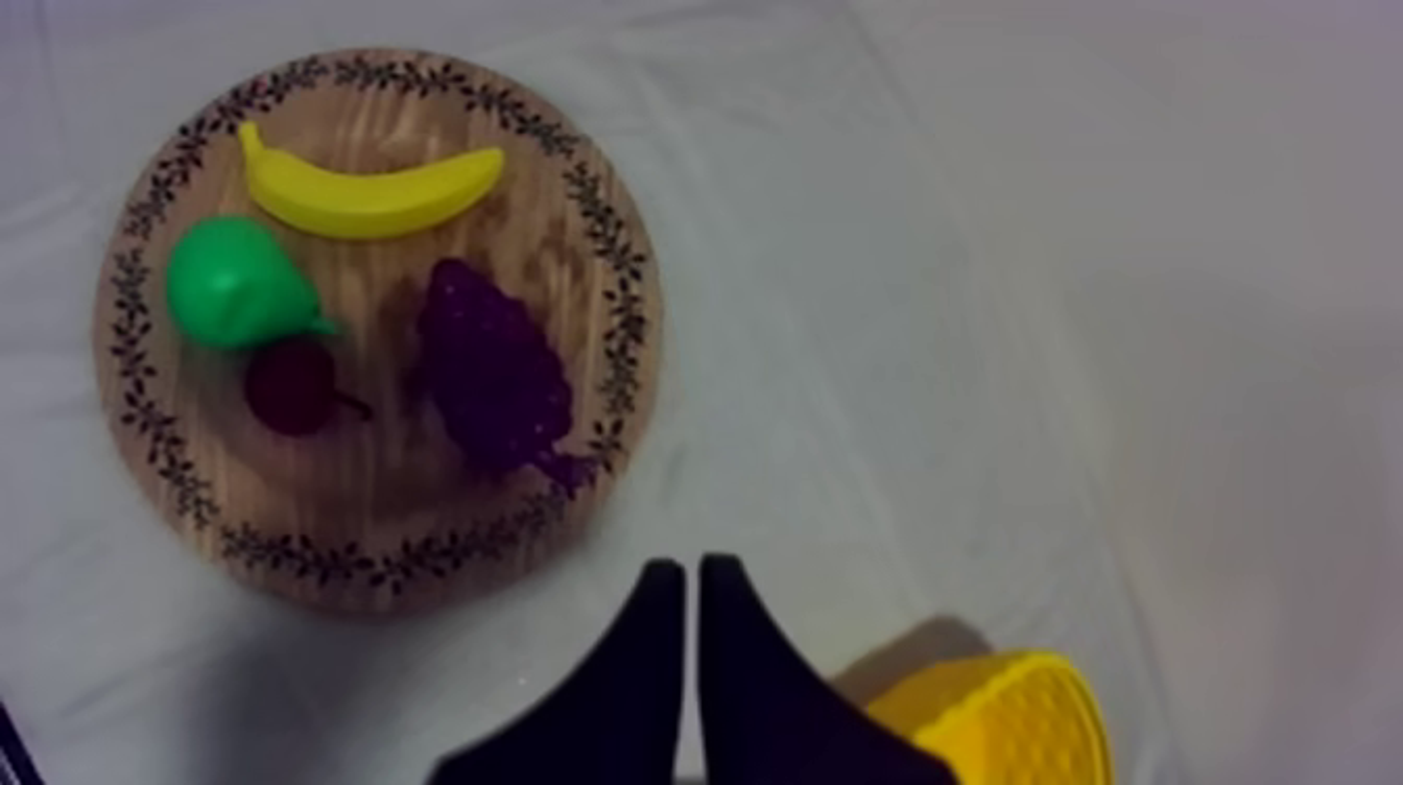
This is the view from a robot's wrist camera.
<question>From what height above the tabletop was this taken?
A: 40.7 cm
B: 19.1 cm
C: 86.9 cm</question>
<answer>A</answer>
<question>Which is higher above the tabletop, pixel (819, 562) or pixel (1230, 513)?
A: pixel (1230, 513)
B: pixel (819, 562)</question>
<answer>A</answer>
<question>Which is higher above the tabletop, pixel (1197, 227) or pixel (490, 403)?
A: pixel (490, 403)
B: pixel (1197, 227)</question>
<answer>B</answer>
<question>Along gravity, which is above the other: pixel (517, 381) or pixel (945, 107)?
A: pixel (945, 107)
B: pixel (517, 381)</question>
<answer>B</answer>
